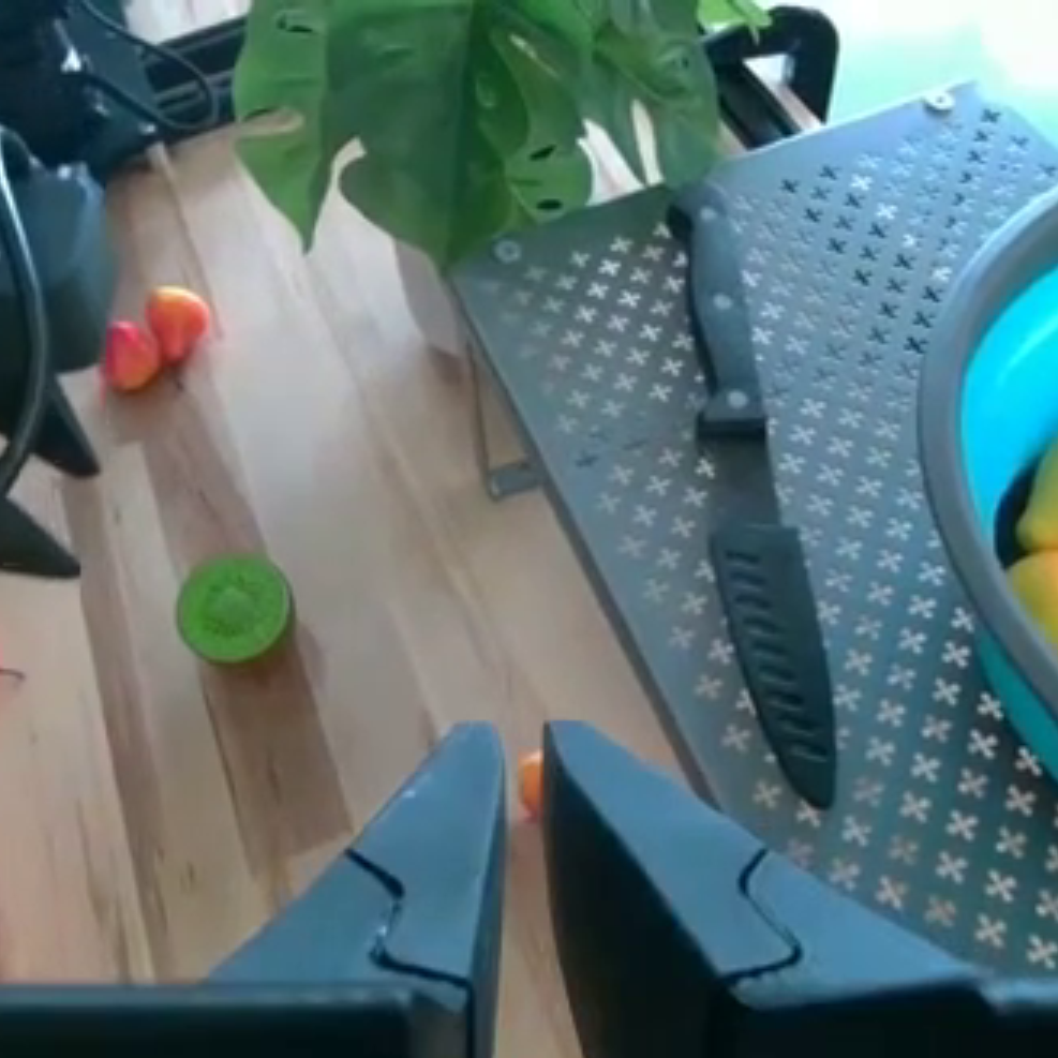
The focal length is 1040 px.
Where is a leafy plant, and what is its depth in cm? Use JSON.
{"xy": [426, 101], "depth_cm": 33.3}
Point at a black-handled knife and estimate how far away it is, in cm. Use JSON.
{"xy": [754, 545], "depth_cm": 29.0}
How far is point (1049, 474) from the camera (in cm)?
26.0
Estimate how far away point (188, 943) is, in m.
0.392
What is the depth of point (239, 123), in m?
0.630
